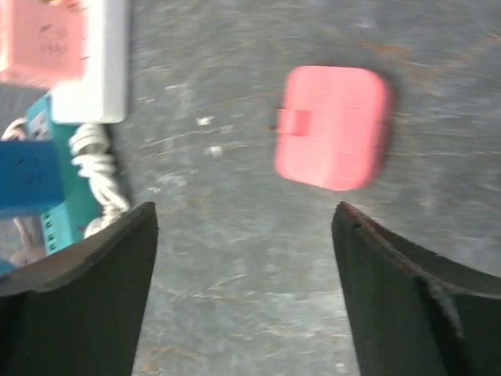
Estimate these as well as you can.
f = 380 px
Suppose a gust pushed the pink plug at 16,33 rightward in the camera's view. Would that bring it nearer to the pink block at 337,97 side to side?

Yes.

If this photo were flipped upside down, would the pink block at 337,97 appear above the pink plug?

Yes.

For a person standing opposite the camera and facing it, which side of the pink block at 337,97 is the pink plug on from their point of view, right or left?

Right.

